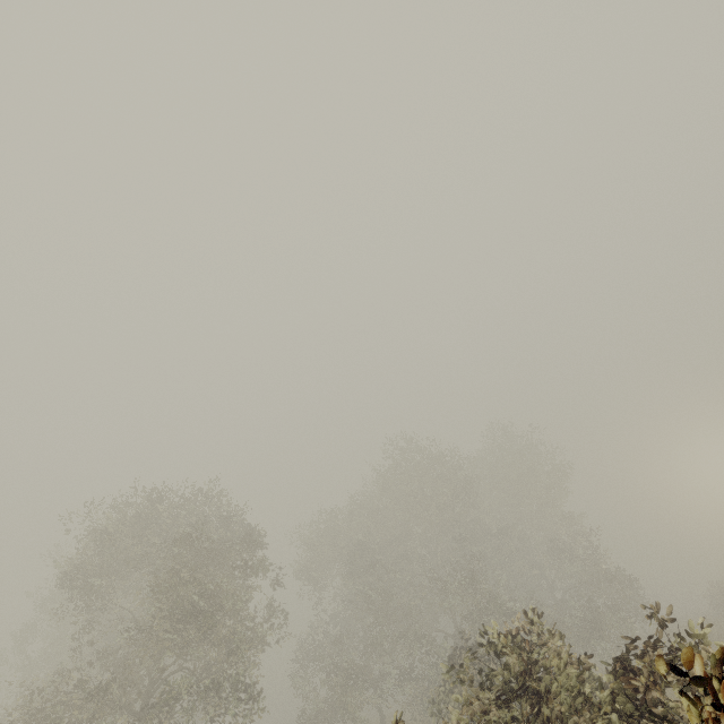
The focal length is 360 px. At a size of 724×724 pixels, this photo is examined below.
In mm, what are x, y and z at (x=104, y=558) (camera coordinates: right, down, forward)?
(-9848, 7510, 13852)

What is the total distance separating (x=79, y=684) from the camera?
12.3m

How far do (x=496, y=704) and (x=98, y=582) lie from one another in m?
15.0

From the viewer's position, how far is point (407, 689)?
71.3ft

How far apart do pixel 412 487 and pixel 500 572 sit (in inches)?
334

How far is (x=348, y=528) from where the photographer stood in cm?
2791

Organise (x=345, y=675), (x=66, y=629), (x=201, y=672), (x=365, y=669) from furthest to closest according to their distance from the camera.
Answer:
1. (x=66, y=629)
2. (x=365, y=669)
3. (x=345, y=675)
4. (x=201, y=672)

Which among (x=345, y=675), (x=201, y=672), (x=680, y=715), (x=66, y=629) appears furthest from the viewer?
(x=66, y=629)

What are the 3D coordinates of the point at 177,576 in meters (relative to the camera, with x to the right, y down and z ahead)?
(-7.15, 8.29, 14.00)

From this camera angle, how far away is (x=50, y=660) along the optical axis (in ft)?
82.1

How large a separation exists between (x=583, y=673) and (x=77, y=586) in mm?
16946

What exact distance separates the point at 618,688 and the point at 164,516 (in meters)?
16.2

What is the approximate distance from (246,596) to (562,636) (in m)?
12.4

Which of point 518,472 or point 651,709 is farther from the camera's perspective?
point 518,472

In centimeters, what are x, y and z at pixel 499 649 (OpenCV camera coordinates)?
(237, 496, 624)

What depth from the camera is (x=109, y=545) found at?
15172mm

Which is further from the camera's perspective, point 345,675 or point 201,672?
point 345,675

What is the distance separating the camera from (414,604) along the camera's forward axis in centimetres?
2320

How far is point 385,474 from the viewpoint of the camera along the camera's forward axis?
27328 millimetres

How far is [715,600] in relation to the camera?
3098 cm

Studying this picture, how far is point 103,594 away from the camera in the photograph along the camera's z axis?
15.4 metres

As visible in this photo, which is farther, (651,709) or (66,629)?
(66,629)

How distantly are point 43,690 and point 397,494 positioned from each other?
20.9m
